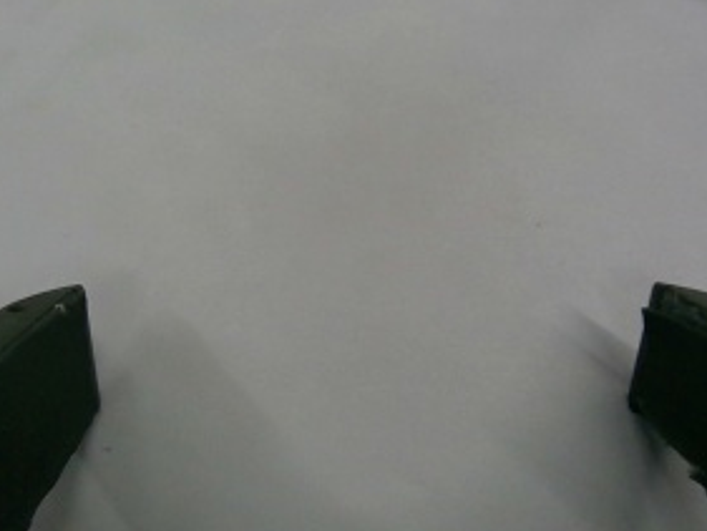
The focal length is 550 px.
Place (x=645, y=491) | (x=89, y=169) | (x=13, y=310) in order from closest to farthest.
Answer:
(x=13, y=310) → (x=645, y=491) → (x=89, y=169)

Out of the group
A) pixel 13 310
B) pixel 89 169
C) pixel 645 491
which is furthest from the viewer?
pixel 89 169

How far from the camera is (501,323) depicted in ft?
0.34

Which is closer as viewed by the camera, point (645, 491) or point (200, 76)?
point (645, 491)

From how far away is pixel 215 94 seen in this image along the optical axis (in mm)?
125

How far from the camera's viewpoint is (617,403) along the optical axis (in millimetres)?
99

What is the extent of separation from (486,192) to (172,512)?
8.5cm

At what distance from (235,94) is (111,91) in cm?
2.9

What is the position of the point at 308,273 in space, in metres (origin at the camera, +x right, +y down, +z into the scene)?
(-0.009, 0.001, 0.106)

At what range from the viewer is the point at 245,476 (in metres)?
0.09

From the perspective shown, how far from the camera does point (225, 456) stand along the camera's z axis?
0.09 metres

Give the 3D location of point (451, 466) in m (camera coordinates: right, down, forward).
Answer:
(0.016, 0.034, 0.092)

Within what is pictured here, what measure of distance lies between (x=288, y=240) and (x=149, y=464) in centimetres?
4.8

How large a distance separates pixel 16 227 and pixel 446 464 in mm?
95

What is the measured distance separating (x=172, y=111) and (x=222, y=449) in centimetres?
7.6

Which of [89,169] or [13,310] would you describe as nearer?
[13,310]

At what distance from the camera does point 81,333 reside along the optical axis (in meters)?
0.08

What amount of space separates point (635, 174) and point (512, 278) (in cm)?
3.9

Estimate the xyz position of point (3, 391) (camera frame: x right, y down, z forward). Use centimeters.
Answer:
(-4.2, 1.5, 6.1)

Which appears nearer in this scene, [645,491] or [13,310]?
[13,310]

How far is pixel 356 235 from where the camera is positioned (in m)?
0.11

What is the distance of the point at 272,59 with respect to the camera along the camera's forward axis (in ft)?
0.43

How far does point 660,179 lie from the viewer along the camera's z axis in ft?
0.40
